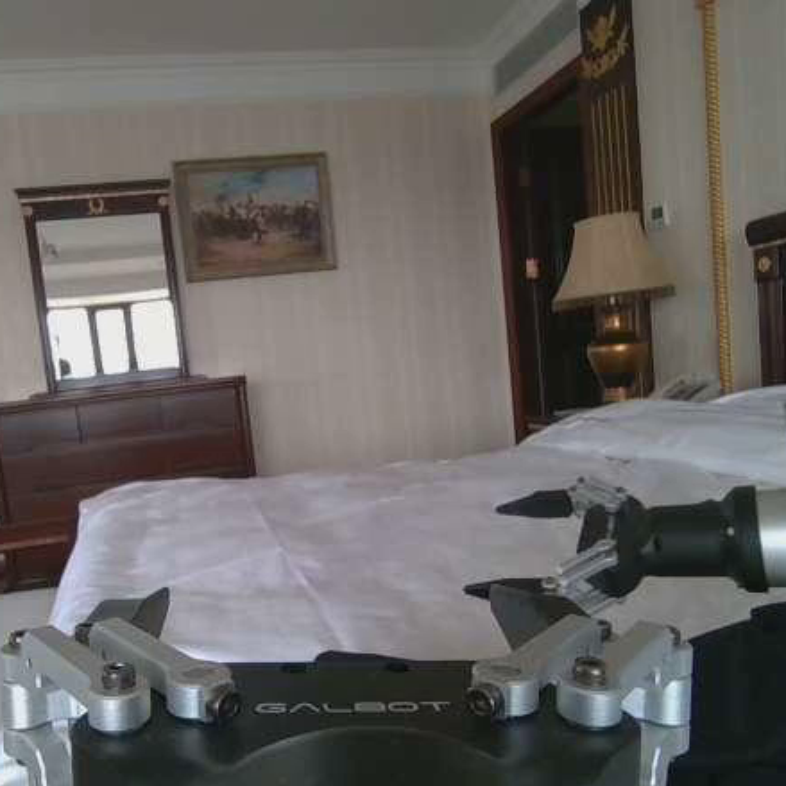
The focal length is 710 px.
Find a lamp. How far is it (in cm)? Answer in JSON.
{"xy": [615, 273], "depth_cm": 254.5}
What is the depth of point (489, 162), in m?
3.912
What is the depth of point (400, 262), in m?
3.856
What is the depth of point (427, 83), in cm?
380.0
